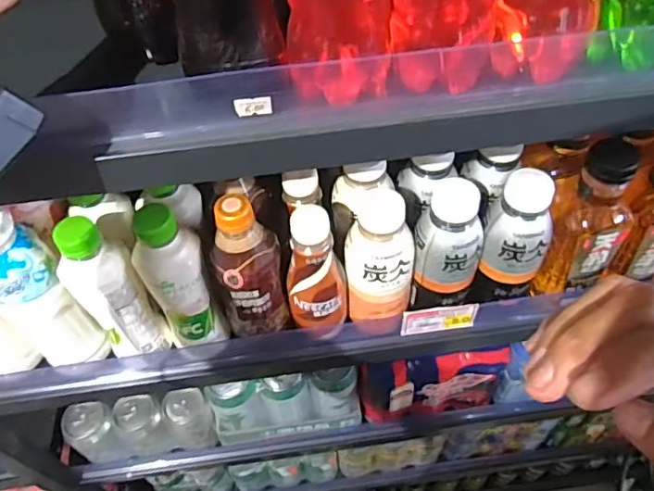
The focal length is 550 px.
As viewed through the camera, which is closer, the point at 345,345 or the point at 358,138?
the point at 358,138

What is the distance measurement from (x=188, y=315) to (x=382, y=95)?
0.279 m

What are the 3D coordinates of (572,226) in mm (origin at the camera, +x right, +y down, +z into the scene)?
(223, -17, 501)

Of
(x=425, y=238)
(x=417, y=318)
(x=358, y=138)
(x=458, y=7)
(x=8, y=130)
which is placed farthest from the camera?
(x=417, y=318)

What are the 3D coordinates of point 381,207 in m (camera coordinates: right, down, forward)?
(0.047, -0.033, 0.481)

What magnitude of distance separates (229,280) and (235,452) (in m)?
0.441

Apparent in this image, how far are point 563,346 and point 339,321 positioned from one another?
378 millimetres

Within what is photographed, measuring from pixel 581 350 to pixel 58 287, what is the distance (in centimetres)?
42.2

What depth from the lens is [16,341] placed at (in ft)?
1.703

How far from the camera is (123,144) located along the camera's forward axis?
33.0 centimetres

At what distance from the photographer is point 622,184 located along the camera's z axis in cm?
47.0

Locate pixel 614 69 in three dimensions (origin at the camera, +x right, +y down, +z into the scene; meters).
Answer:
(0.182, -0.112, 0.351)

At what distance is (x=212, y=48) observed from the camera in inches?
11.90

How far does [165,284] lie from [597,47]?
360 mm

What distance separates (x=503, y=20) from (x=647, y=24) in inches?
3.48

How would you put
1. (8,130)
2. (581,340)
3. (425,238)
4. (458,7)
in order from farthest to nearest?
(425,238)
(458,7)
(8,130)
(581,340)

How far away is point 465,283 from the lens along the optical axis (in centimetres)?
53.8

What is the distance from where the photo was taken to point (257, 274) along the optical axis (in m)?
0.473

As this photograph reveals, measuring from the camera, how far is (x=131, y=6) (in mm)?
344

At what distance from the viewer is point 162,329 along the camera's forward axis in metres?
0.557

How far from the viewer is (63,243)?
428 millimetres

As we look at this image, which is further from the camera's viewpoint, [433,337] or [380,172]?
[433,337]

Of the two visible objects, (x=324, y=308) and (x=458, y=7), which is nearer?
(x=458, y=7)
